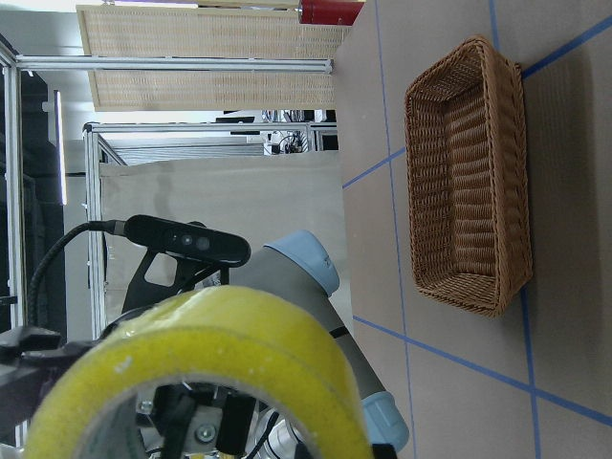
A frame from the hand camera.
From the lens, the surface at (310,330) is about 12 cm away.
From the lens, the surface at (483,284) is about 62 cm away.
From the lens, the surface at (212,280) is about 34 cm away.
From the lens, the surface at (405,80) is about 89 cm away.
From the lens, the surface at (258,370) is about 10 cm away.
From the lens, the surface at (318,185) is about 177 cm away.
